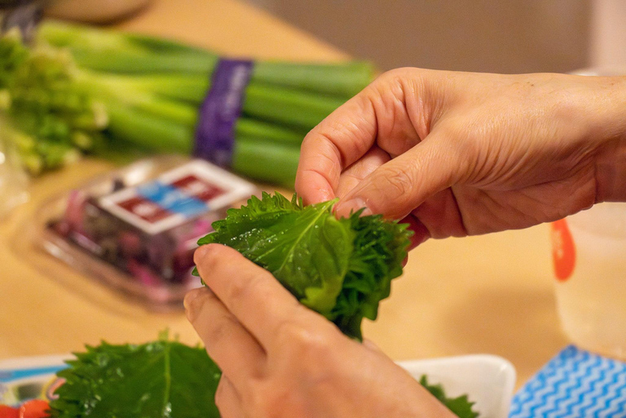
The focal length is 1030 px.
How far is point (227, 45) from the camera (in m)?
0.856
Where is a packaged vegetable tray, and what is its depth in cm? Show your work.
Pixel: (140, 224)
Edge pixels: (47, 252), (254, 192)
Size in the image = √((254 − 47)² + (252 − 192)²) = 216 px
Real size ≈ 12.9 cm
Depth = focal length × real size / size in the image = 1030 × 12.9 / 216 = 61.5 cm
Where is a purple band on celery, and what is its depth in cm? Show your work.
Pixel: (222, 111)
Edge pixels: (209, 160), (235, 60)
Size in the image = √((235 − 209)² + (160 − 60)²) = 103 px
Real size ≈ 7.1 cm
Depth = focal length × real size / size in the image = 1030 × 7.1 / 103 = 71.0 cm
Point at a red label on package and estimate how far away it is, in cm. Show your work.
Pixel: (177, 196)
Edge pixels: (105, 209), (252, 184)
Size in the image = √((252 − 105)² + (209 − 184)²) = 149 px
Real size ≈ 9.1 cm
Depth = focal length × real size / size in the image = 1030 × 9.1 / 149 = 62.9 cm
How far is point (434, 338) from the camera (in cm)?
55.9
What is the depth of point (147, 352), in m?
0.486
